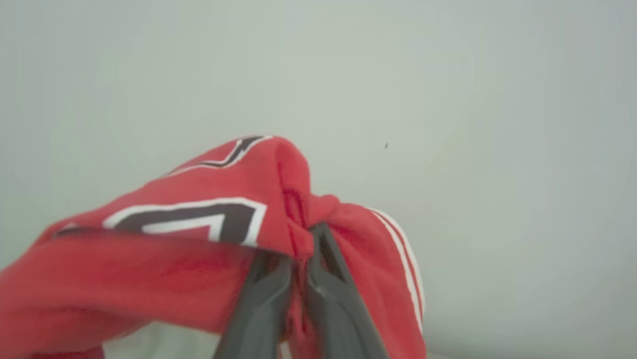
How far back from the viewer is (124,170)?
50.5 cm

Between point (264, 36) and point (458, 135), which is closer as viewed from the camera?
point (264, 36)

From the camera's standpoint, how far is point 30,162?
1.597 ft

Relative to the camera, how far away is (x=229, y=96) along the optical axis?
1.567 ft

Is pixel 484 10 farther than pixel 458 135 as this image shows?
No

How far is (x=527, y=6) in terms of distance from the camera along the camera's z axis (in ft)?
1.522

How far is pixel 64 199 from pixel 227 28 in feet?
1.198

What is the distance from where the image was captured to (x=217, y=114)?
1.593ft

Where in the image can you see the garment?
[145, 269]

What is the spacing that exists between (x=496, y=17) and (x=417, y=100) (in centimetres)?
12.9

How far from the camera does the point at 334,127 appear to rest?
50.8 centimetres

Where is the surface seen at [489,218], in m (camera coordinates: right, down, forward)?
(0.279, 0.064, 0.594)

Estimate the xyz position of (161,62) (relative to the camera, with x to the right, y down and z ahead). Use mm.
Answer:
(-202, -150, 452)

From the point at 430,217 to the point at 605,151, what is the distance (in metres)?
0.269

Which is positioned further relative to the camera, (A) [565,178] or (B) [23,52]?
(A) [565,178]

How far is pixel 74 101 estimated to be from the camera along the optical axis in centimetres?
45.9

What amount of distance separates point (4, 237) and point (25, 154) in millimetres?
177

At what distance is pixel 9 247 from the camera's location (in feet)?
1.790
